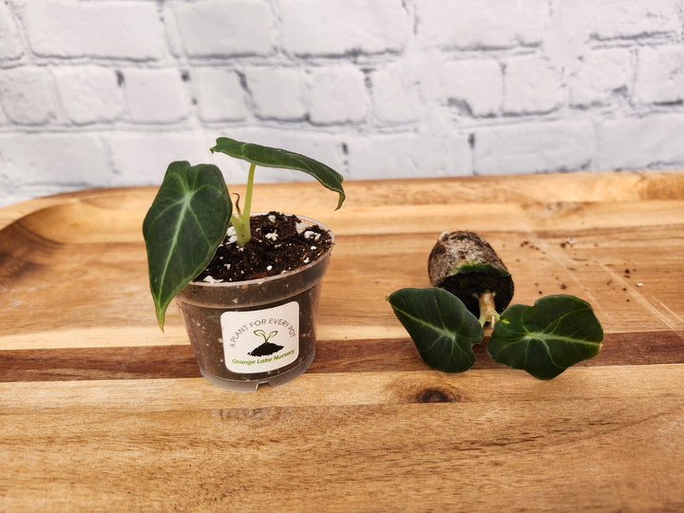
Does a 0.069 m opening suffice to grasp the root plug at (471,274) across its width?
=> Yes.
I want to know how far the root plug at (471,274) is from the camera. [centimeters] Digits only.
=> 33.0
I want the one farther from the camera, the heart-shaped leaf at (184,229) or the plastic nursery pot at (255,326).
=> plastic nursery pot
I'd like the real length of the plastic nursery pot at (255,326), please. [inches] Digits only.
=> 2.9
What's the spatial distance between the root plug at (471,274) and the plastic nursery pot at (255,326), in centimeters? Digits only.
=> 11.7
